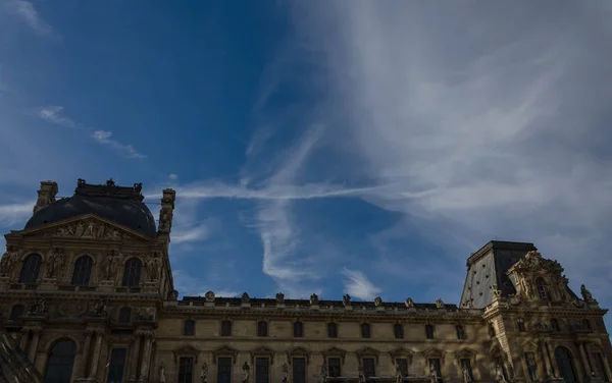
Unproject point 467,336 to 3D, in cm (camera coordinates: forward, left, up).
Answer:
(5228, -1672, -1503)

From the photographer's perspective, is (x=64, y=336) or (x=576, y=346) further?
(x=576, y=346)

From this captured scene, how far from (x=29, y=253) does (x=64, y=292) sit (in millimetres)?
5621

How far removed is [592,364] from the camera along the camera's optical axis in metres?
50.2

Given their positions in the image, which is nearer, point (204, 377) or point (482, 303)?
point (204, 377)

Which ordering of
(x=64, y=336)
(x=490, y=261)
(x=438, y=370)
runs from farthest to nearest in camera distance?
(x=490, y=261)
(x=438, y=370)
(x=64, y=336)

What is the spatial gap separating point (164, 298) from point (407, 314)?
24.4 meters

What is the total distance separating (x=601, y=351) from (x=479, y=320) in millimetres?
12144

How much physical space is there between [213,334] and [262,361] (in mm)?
5176

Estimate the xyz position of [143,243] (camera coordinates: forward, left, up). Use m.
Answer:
(46.94, 15.11, -4.88)

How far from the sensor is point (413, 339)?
2002 inches

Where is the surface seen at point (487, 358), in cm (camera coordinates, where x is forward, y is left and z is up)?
(5144, -1842, -1697)

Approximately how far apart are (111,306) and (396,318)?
2725cm

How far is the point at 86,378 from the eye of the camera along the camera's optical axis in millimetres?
39781

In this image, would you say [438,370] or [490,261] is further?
[490,261]

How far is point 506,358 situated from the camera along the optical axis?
49406 mm

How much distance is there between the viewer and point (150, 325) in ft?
140

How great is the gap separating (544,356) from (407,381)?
14268 millimetres

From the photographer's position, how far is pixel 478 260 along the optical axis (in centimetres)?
6406

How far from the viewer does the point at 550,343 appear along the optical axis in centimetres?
5028

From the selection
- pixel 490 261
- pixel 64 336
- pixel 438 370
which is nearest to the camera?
pixel 64 336

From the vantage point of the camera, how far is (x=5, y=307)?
140 ft

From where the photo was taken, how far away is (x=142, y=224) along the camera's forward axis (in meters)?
49.1
